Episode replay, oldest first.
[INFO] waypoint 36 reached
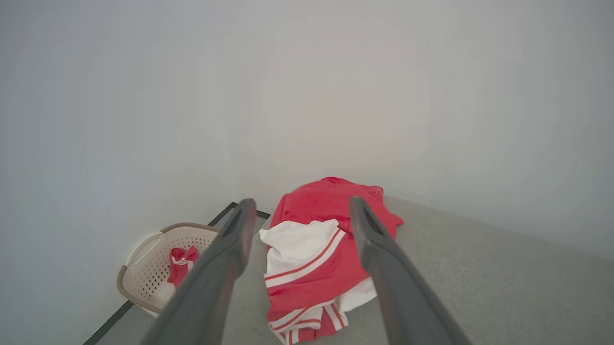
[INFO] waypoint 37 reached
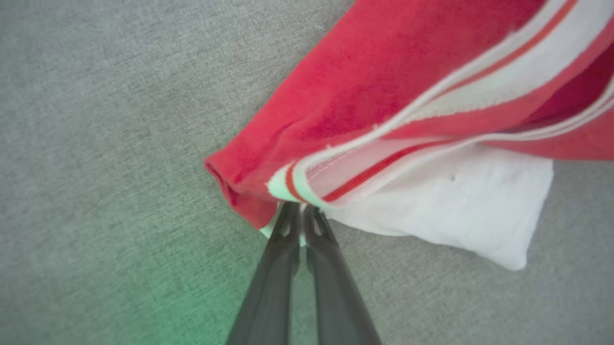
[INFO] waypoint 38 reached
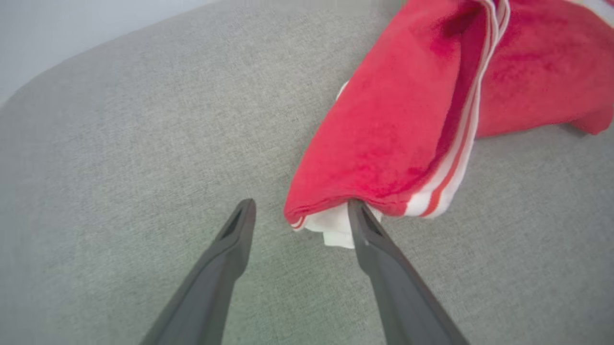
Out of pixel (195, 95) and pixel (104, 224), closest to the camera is pixel (104, 224).
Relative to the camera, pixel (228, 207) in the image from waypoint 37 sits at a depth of 96 millimetres.
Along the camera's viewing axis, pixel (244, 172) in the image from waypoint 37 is 92 millimetres out.
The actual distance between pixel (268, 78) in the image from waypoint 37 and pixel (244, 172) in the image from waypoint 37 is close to 44 millimetres.
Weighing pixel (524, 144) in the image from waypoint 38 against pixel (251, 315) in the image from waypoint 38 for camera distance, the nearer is pixel (251, 315) in the image from waypoint 38.
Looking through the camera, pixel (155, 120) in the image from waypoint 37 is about 99 millimetres away.
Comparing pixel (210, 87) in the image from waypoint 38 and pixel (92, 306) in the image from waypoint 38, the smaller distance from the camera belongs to pixel (92, 306) in the image from waypoint 38.
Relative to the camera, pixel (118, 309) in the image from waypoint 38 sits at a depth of 149 millimetres.
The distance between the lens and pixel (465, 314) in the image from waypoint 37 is 104 millimetres.
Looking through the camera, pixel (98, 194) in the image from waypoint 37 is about 93 millimetres away.
